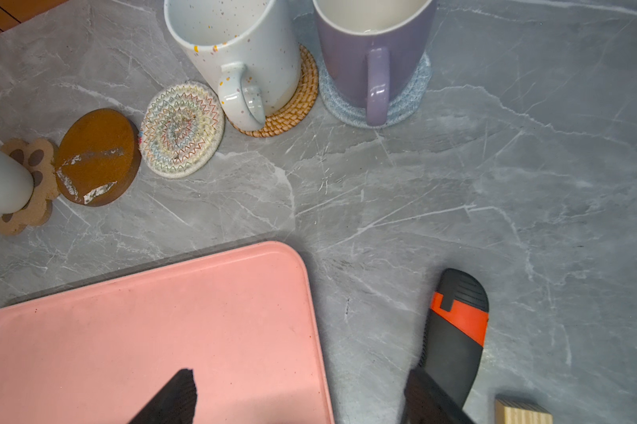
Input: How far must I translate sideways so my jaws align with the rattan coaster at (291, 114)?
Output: left by 1.0 cm
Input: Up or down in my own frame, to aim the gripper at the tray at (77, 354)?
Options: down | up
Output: down
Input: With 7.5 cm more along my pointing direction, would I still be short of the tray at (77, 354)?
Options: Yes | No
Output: Yes
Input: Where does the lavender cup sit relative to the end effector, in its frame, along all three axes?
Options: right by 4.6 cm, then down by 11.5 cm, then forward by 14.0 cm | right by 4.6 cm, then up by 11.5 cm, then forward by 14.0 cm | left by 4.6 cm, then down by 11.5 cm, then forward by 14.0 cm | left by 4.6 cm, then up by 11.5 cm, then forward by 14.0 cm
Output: right by 4.6 cm, then up by 11.5 cm, then forward by 14.0 cm
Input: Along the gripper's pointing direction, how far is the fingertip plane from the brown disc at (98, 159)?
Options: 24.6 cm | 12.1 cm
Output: 24.6 cm
